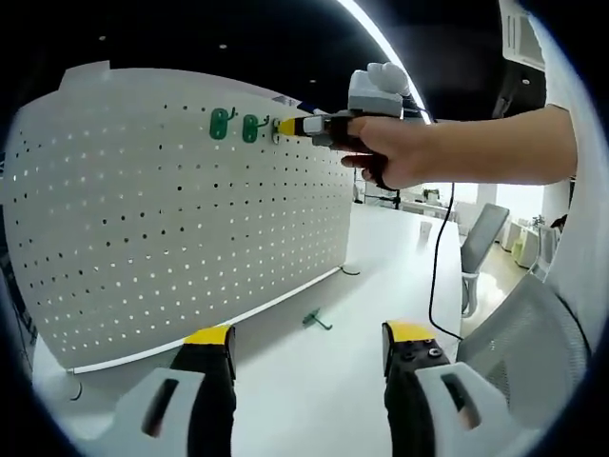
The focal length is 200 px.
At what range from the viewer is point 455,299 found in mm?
391

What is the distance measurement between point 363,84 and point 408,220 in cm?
140.7

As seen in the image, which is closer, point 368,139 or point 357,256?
point 368,139

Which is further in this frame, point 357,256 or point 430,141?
point 357,256

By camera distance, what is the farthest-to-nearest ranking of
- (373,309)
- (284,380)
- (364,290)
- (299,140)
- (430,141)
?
(364,290)
(373,309)
(299,140)
(284,380)
(430,141)

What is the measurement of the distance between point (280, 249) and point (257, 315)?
0.431 ft

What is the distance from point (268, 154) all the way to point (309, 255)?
9.21 inches

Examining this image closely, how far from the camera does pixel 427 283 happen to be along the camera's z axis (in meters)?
0.481

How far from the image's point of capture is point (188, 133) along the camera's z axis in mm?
194

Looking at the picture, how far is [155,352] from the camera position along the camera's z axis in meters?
0.200

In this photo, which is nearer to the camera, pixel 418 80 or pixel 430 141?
pixel 430 141

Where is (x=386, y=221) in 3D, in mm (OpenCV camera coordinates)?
(533, -75, 1280)

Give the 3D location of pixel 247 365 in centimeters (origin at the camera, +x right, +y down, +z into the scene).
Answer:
(-8.4, 18.7, 23.1)

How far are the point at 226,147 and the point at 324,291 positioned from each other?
0.354m

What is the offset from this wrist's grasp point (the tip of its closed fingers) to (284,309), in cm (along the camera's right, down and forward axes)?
(-4.1, 10.0, 24.6)

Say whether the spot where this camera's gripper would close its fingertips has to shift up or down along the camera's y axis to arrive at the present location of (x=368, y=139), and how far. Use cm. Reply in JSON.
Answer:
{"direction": "up", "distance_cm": 14.9}

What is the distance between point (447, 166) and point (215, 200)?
274 mm

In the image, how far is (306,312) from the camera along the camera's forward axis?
36.7 centimetres

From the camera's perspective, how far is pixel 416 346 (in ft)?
0.246

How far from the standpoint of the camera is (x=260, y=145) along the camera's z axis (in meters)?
0.279

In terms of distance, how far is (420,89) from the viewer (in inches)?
104.97

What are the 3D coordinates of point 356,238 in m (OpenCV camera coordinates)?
(0.212, 0.026, 0.856)

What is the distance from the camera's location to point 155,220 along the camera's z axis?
0.190 meters

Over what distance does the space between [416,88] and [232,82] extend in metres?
2.946

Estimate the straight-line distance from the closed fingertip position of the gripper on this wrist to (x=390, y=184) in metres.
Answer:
0.177

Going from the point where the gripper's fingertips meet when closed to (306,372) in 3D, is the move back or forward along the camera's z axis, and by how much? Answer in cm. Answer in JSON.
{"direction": "forward", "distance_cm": 10.5}

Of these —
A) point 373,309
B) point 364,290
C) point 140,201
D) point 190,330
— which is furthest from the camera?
point 364,290
